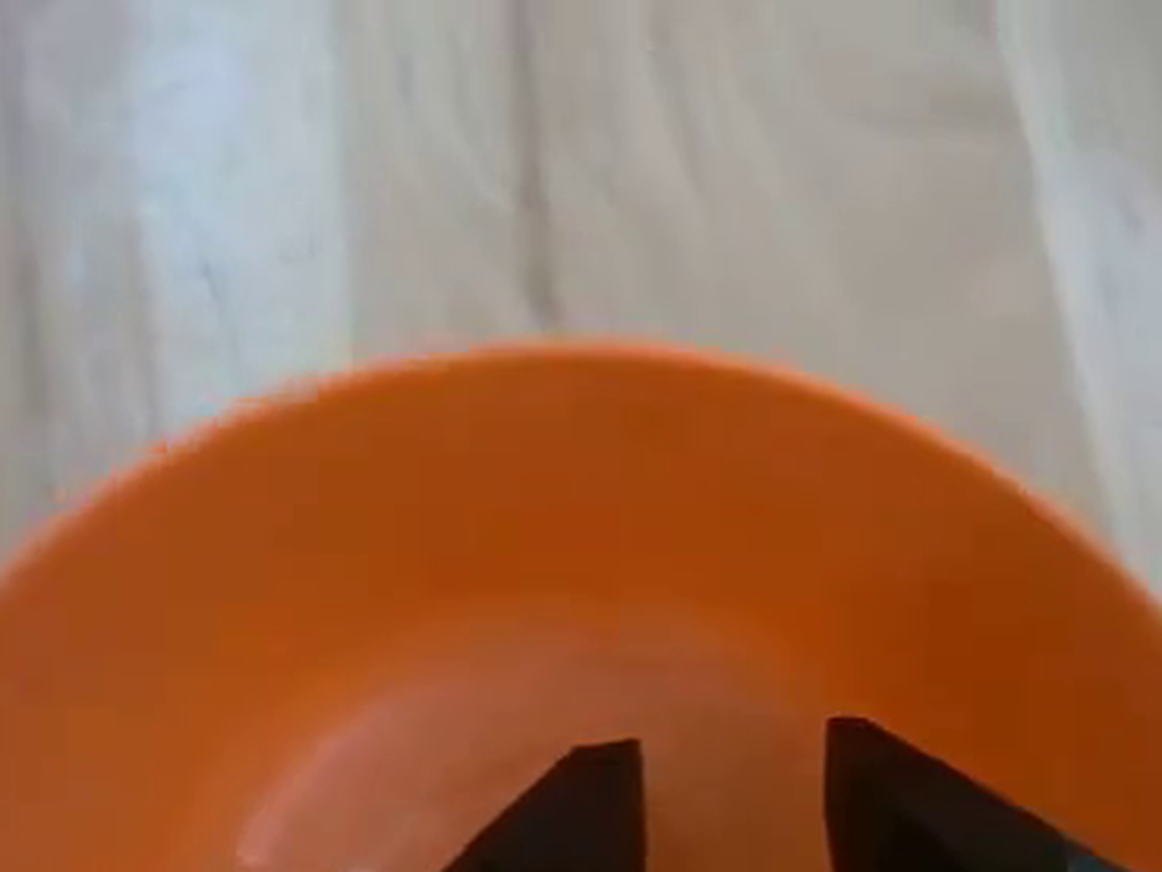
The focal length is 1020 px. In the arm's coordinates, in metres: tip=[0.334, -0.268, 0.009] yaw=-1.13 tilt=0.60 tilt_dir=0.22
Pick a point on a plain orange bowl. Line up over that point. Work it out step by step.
Plain orange bowl: pixel (678, 568)
Where the gripper would land: (683, 766)
Offset right in the picture ≈ -0.003 m
Offset up in the picture ≈ 0.024 m
Picture right, in the arm's axes = (cos(yaw), sin(yaw)) = (cos(-1.13), sin(-1.13)) = (0.427, -0.904)
Picture up, in the arm's axes = (-sin(yaw), cos(yaw)) = (0.904, 0.427)
Move = offset right × picture right + offset up × picture up = -0.003 × (0.427, -0.904) + 0.024 × (0.904, 0.427) = (0.020, 0.013) m
Goal = tip + move = (0.334, -0.268) + (0.020, 0.013) = (0.354, -0.255) m
Length of the move = √(0.020² + 0.013²) = 0.024 m
Lined up before the move (within 0.02 m)? 0.024 ≥ 0.02, so no
